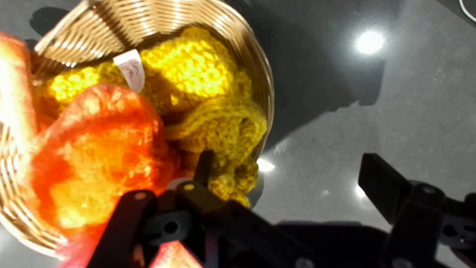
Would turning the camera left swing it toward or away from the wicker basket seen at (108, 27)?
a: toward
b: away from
a
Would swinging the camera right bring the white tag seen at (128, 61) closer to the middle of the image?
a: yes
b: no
b
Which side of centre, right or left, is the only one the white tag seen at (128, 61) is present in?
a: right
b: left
b
